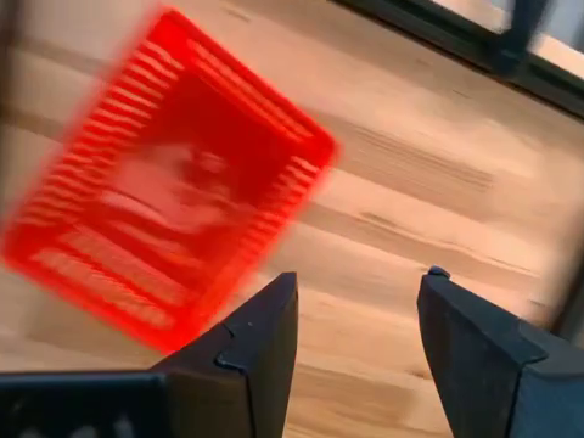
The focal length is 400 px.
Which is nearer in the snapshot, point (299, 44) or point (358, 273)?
point (299, 44)

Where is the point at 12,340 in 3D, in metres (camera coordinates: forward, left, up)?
(0.276, 0.185, -0.081)

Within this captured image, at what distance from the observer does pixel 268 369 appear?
0.223 feet

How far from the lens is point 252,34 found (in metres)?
0.253

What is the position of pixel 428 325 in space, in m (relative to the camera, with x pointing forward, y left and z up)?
(0.093, -0.033, -0.026)

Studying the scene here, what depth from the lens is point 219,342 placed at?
6.6cm

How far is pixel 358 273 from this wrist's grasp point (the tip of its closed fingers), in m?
0.187

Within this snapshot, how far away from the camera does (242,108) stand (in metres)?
0.261

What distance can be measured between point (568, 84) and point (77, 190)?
13.43 inches

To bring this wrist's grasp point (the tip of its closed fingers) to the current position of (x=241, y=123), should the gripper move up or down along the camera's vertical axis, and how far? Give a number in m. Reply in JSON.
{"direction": "up", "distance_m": 0.082}

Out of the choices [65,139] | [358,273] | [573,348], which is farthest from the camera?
[358,273]

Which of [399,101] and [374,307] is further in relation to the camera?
[374,307]

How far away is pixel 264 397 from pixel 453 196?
0.257 m

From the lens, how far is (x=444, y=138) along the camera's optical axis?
0.910 ft

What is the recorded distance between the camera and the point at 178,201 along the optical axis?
0.269 m

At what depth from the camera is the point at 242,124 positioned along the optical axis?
26.3 centimetres

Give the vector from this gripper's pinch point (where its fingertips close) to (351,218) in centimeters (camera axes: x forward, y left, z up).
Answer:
(17.5, -2.3, 1.9)

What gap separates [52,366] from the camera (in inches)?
11.12

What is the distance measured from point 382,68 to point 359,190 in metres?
0.084

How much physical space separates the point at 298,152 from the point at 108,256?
144 millimetres

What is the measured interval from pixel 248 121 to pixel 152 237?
0.332 feet

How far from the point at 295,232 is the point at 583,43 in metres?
0.249

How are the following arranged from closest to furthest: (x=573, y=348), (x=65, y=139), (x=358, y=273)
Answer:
(x=573, y=348), (x=65, y=139), (x=358, y=273)

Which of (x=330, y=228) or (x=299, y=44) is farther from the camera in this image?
(x=330, y=228)

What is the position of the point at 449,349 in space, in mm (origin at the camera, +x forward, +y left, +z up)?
(81, -34, -28)

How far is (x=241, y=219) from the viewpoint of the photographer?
0.903 ft

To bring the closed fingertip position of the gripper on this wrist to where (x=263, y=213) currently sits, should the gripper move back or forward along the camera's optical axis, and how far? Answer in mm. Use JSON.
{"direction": "forward", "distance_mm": 168}
